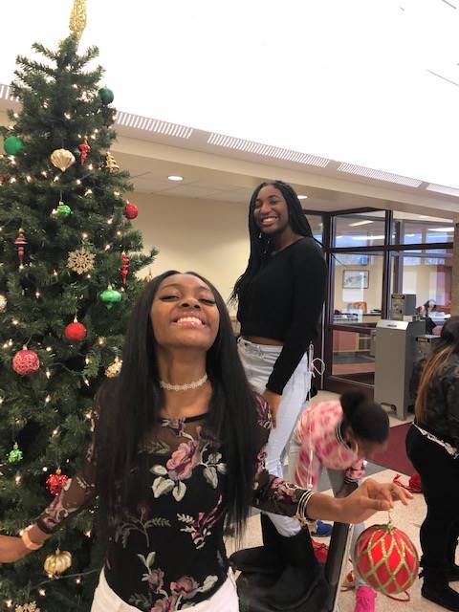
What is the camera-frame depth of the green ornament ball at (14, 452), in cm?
150.2
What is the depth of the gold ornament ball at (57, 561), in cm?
150.6
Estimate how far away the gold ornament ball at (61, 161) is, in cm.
152.7
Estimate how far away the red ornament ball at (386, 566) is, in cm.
101.0
